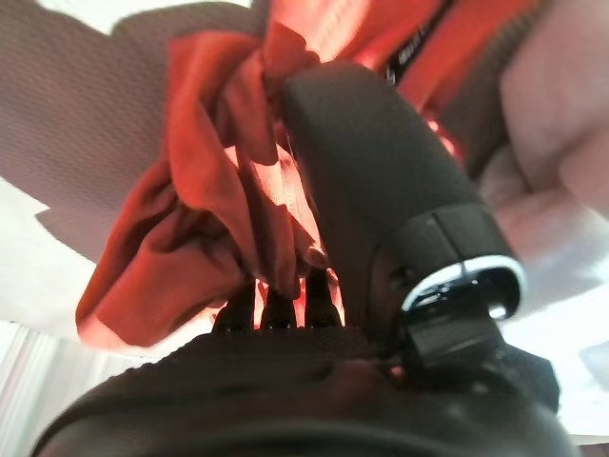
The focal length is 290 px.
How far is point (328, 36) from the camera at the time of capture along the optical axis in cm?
8.6

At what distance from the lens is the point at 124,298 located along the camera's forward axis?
0.348 ft

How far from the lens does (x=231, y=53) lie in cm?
9.0

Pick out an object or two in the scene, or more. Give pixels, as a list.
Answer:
- red cloth (189,220)
